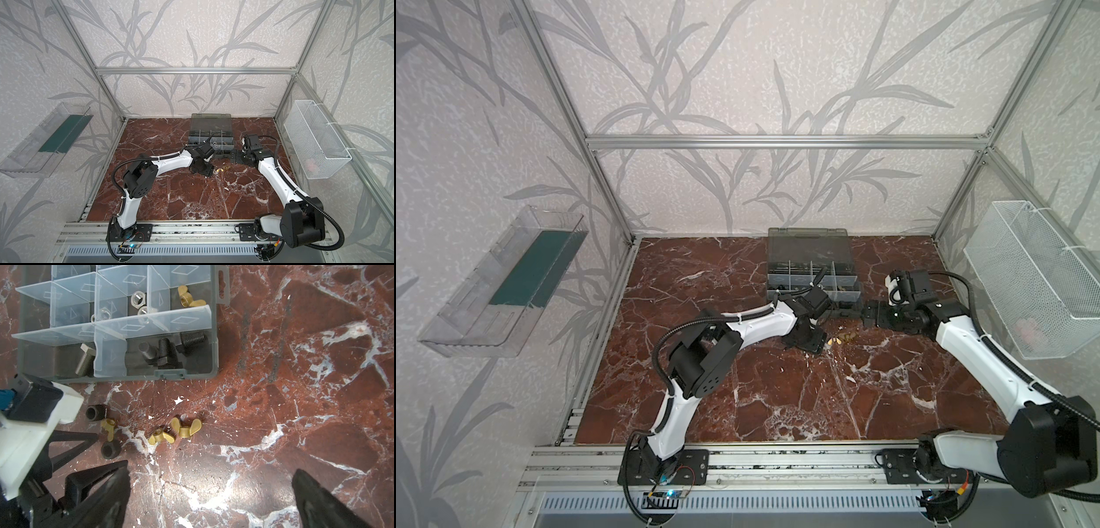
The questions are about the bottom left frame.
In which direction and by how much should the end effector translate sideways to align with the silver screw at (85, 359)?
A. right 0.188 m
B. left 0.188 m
B
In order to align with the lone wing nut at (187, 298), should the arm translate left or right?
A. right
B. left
B
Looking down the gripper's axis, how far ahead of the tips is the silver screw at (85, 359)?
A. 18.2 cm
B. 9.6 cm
A
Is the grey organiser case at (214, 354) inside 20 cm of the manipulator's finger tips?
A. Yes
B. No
A
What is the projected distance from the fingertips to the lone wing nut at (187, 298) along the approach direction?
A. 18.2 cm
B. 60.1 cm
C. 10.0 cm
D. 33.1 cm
A
